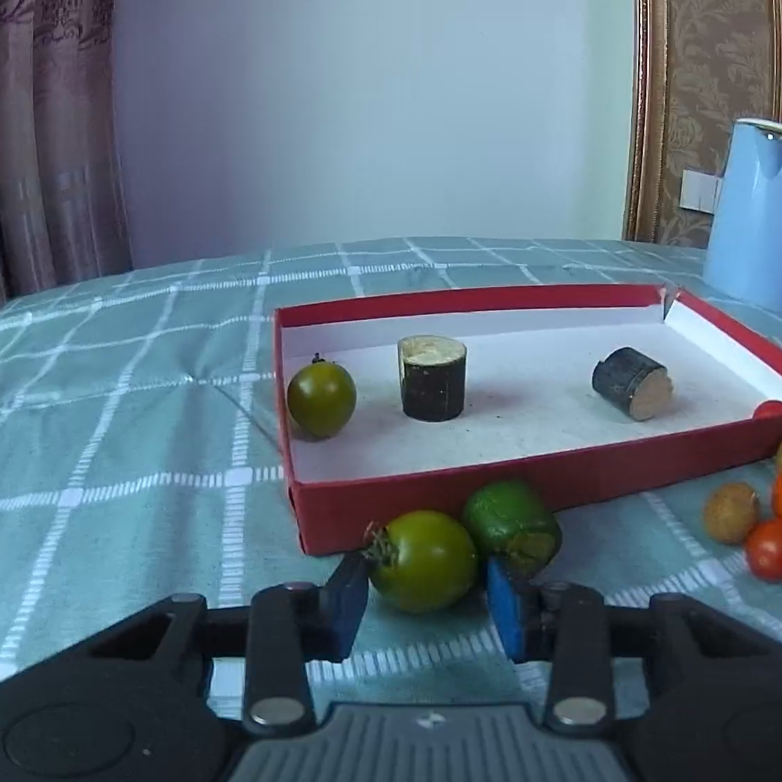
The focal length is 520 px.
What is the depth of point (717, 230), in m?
0.542
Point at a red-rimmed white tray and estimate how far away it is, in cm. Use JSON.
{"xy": [534, 420], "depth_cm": 26.9}
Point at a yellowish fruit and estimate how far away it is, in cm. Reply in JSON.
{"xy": [730, 513], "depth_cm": 18.4}
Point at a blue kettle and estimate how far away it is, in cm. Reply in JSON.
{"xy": [761, 254], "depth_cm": 49.3}
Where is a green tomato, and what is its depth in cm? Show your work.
Position in the image: (427, 560)
Edge pixels: (399, 516), (444, 606)
Span in the image = √((444 − 399)² + (606 − 516)²) = 101 px
Real span ≈ 3.1 cm
Depth = focal length × real span ÷ span in the image = 520 × 3.1 ÷ 101 = 16.0 cm
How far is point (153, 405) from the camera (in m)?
0.275
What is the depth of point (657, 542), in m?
0.195
